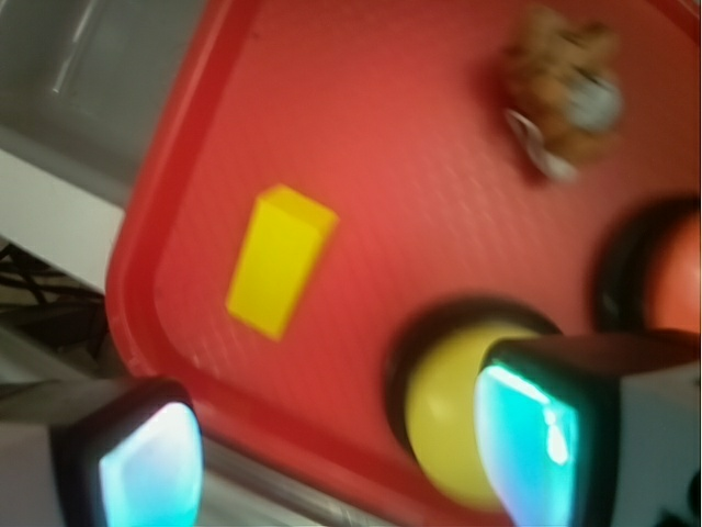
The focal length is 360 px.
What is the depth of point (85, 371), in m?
0.179
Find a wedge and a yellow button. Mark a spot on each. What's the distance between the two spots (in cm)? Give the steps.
Wedge: pixel (280, 258), depth: about 15.3 cm
Yellow button: pixel (454, 423), depth: about 13.1 cm
Difference across the image: about 9.1 cm
Depth difference = 15.3 - 13.1 = 2.2 cm
Total distance = sqrt(difference across the image^2 + depth difference^2) = sqrt(9.1^2 + 2.2^2) = 9.4 cm
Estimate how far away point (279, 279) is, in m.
0.156
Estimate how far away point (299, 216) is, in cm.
14.8
